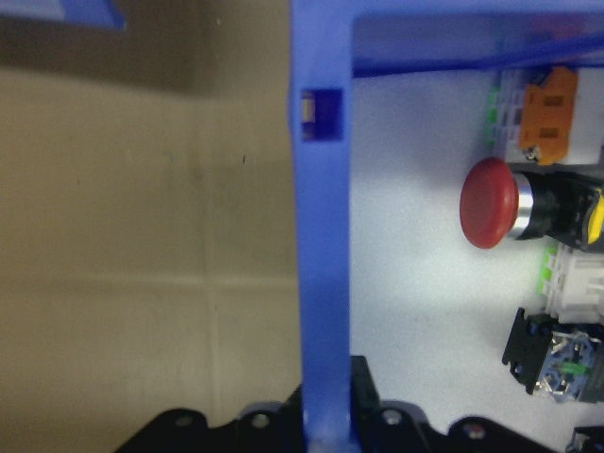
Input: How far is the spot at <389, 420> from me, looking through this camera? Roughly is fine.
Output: 117 millimetres
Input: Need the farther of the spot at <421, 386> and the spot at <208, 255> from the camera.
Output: The spot at <208, 255>
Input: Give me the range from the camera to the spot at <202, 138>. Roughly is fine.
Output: 311 millimetres
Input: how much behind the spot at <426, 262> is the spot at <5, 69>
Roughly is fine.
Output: 62 millimetres
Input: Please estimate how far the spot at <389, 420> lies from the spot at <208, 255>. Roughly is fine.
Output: 239 millimetres
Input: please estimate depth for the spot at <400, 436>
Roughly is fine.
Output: 109 millimetres
